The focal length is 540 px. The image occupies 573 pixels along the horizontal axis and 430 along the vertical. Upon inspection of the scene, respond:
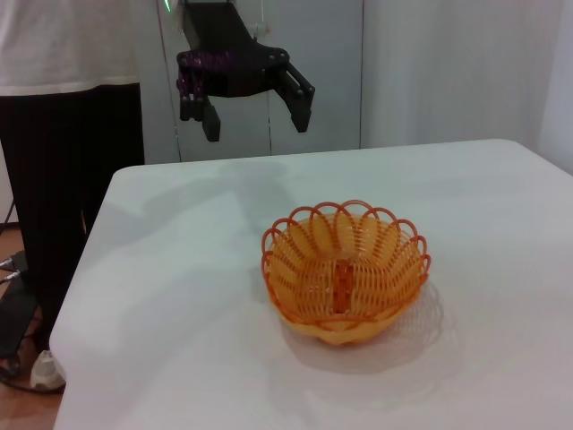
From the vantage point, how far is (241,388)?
15.22 inches

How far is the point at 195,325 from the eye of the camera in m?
0.45

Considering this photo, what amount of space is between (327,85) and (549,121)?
1.11 meters

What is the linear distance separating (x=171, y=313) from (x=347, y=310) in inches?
5.90

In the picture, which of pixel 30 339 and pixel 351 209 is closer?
pixel 351 209

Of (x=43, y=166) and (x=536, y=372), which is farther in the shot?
(x=43, y=166)

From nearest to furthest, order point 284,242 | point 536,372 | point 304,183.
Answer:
point 536,372 < point 284,242 < point 304,183

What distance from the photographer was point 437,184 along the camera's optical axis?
698 mm

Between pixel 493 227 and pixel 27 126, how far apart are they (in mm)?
984

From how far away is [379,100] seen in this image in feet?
5.54

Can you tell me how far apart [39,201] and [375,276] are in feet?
3.32

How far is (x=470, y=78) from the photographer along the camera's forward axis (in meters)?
1.08

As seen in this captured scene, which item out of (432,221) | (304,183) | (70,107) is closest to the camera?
(432,221)

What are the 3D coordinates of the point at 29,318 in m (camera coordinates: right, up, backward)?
(-0.699, -0.270, -1.458)

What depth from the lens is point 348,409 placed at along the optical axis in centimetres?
36.9

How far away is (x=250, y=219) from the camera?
0.62 meters

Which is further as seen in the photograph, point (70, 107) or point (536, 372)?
point (70, 107)

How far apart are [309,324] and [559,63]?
634 millimetres

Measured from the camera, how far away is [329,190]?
68.5 centimetres

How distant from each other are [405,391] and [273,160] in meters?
0.46

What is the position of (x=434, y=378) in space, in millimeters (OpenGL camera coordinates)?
(103, -117, -394)

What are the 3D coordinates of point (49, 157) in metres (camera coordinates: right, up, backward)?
(-0.535, 0.132, -1.205)

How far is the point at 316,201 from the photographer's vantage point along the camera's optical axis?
2.162ft
